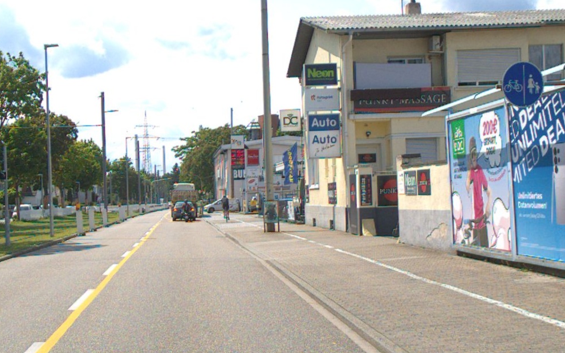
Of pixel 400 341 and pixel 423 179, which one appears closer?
pixel 400 341

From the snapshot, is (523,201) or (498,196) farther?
(498,196)

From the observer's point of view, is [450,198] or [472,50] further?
[472,50]

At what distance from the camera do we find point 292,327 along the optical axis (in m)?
11.4

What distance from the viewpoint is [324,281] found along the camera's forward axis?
16699mm

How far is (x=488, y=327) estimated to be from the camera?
10560 millimetres

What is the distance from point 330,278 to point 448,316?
19.0 feet

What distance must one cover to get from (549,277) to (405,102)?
19985 mm

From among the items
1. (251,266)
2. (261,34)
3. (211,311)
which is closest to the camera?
(211,311)

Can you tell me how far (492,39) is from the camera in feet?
116

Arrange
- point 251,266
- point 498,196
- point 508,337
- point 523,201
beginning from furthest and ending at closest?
point 251,266
point 498,196
point 523,201
point 508,337

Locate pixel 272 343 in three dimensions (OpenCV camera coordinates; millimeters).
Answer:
(-108, 1754, 10124)

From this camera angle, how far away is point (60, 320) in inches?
456

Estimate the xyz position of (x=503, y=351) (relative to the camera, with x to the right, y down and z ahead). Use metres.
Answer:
(2.12, 1.59, 8.98)

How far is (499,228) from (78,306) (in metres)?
8.68

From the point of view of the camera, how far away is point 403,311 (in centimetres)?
1230

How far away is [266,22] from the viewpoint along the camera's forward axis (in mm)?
39516

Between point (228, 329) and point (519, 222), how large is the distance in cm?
773

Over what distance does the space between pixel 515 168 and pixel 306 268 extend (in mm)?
4735

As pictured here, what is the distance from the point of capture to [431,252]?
21.3m

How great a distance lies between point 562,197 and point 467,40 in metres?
20.9

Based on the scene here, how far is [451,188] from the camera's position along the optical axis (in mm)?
20959

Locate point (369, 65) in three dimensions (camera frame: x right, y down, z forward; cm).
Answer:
(321, -394, 3479)
